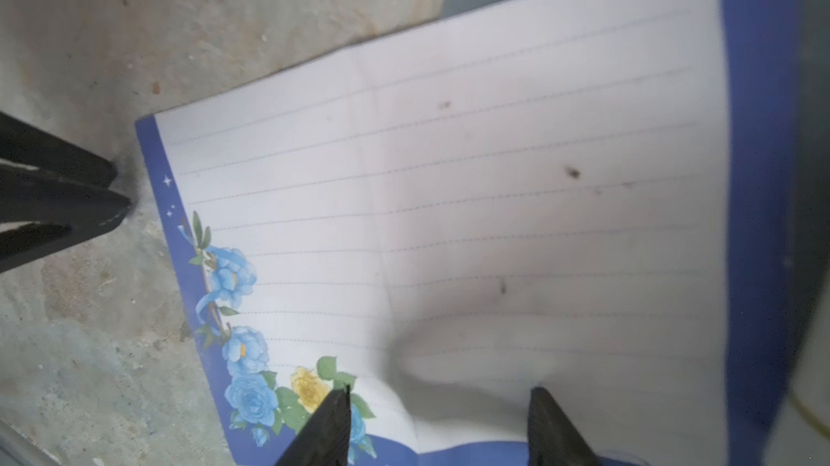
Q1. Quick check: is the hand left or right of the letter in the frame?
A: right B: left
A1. B: left

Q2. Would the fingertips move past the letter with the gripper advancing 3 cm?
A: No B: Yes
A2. B: Yes

